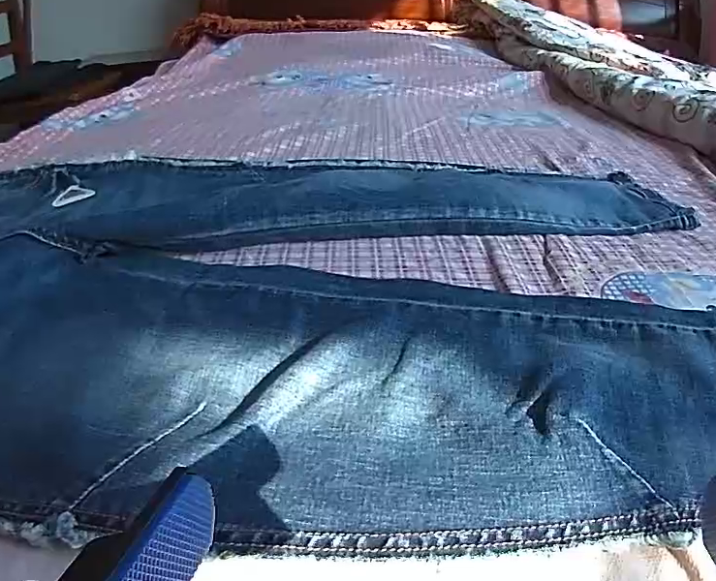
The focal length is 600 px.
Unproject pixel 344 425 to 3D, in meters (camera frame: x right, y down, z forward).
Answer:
(-0.007, 0.059, 0.261)

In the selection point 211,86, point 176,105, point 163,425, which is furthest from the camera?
point 211,86

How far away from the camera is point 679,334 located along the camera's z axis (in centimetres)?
30.9

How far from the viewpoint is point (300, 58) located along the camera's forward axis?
1.271 meters

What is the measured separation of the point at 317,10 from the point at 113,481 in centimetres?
193.5

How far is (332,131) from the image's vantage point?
740mm

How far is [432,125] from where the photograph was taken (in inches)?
31.46

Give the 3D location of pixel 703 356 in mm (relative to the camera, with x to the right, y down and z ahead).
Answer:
(193, 37, 294)

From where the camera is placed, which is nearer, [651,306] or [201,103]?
[651,306]

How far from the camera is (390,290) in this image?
14.07 inches

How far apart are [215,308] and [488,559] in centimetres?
21.3

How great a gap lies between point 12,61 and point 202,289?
180.6cm

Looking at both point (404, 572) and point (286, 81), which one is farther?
point (286, 81)

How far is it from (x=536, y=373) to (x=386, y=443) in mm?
89

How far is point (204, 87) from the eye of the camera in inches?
42.26

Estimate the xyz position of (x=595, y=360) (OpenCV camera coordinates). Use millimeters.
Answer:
(124, 37, 296)

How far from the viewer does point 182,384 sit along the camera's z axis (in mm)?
284

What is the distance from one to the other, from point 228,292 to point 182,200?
3.75 inches

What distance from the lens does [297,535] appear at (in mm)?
209

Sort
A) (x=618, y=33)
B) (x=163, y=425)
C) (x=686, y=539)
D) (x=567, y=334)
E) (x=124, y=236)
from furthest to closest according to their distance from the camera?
1. (x=618, y=33)
2. (x=124, y=236)
3. (x=567, y=334)
4. (x=163, y=425)
5. (x=686, y=539)

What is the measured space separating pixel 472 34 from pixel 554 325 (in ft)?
4.623

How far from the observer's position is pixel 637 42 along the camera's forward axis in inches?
72.53

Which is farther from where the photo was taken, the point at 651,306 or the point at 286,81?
the point at 286,81
